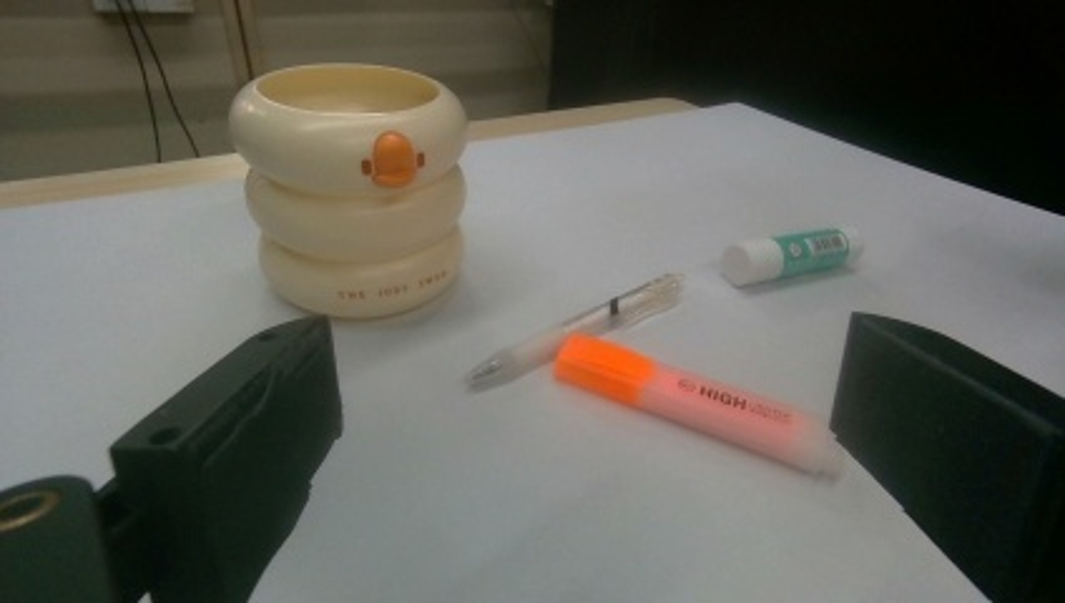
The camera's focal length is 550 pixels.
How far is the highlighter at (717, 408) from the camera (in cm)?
22.1
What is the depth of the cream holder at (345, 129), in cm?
22.6
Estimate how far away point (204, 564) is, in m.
0.059
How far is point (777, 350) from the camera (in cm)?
28.1
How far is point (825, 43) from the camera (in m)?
0.964
